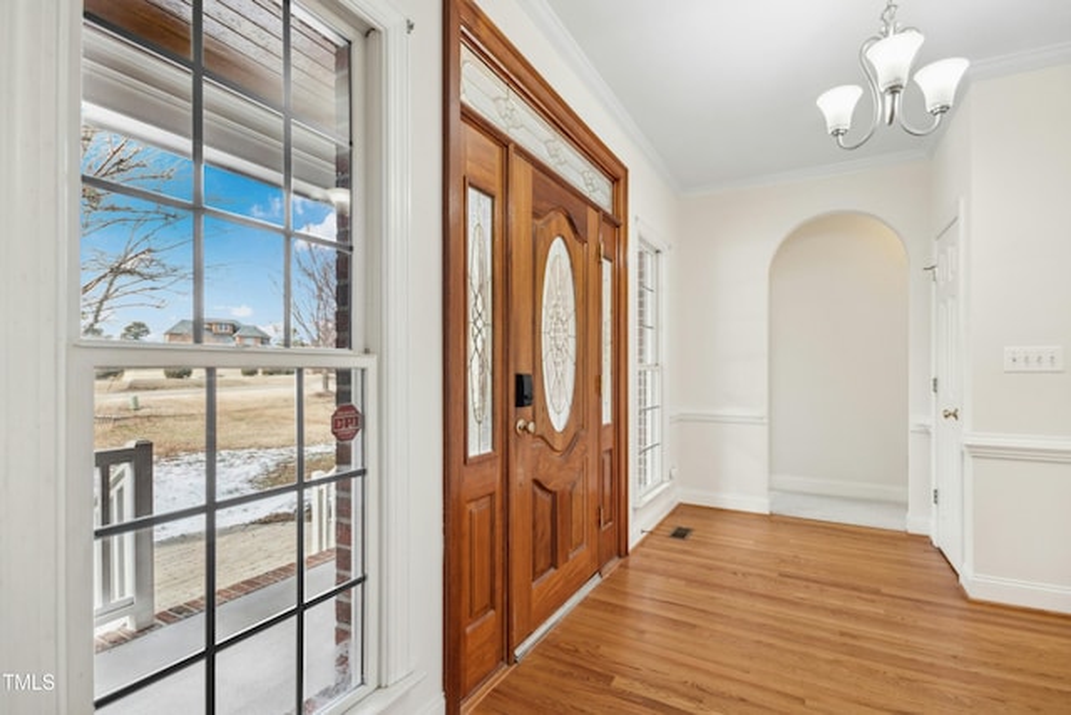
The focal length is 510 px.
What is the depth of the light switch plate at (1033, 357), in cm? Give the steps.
Edges: (1003, 359), (1063, 359)
Actual span: about 31.0 cm
Span in pixels = 1063 - 1003 = 60 px
Distance = focal length * actual span / span in pixels = 510 * 31.0 / 60 = 263.5 cm
